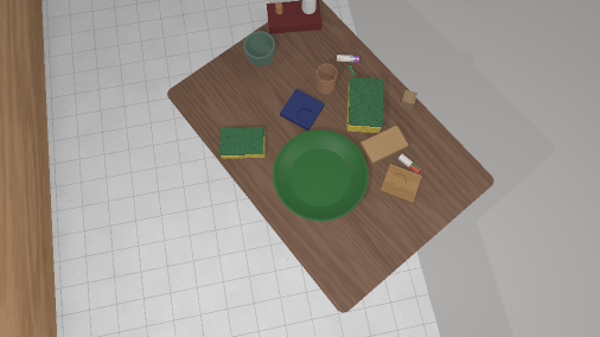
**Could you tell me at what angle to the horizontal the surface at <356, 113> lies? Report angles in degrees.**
0

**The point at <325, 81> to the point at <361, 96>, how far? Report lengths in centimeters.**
8

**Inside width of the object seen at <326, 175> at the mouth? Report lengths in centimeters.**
19

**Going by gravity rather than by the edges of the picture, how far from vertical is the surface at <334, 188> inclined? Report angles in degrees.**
90

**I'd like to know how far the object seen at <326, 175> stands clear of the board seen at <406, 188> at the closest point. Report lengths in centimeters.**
3

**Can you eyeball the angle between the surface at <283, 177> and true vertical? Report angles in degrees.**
58

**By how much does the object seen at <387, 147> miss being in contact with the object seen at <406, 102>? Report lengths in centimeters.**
6

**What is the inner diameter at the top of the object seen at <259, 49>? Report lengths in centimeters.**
6

